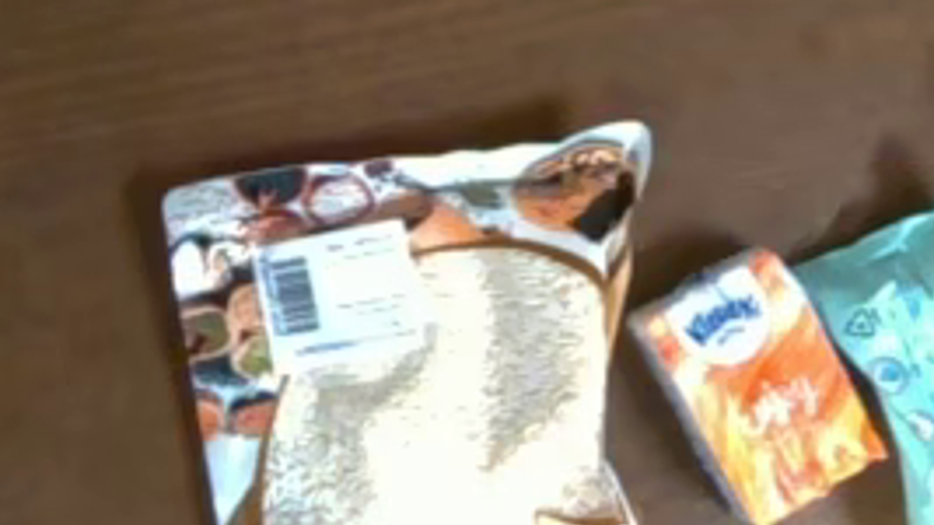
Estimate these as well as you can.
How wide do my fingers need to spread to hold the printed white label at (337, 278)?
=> 5.0 centimeters
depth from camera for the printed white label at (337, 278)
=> 35.7 centimeters
